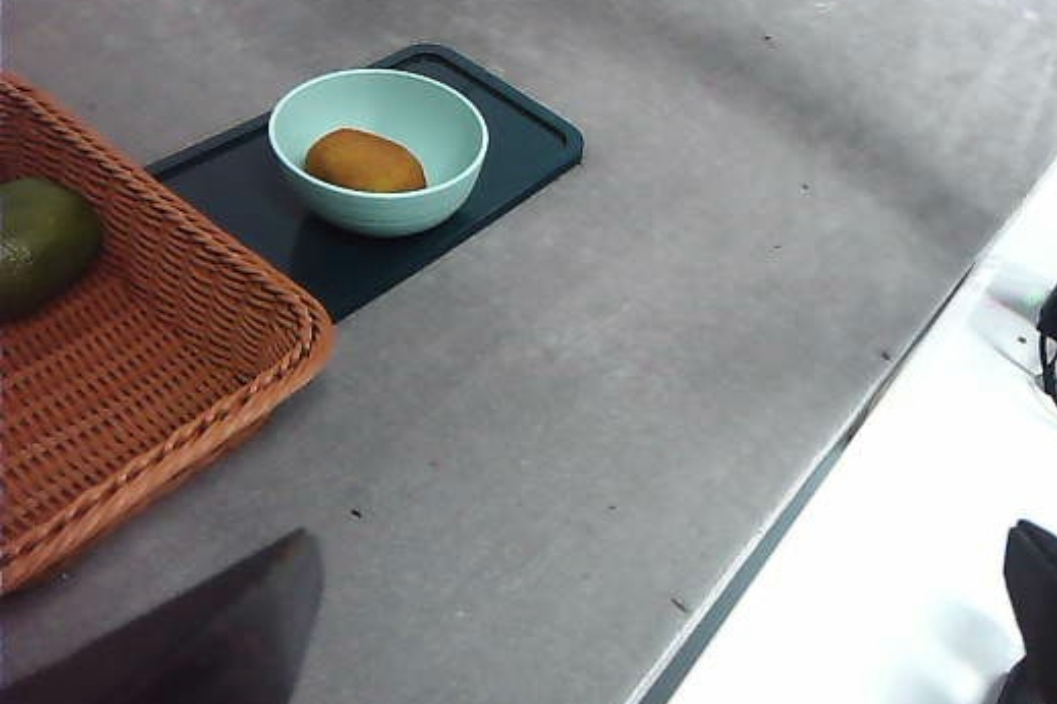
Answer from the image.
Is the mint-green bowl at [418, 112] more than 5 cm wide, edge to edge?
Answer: yes
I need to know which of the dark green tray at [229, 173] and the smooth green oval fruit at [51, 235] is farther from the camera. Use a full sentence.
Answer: Comparing how far the dark green tray at [229, 173] and the smooth green oval fruit at [51, 235] are from the camera, the farther is the dark green tray.
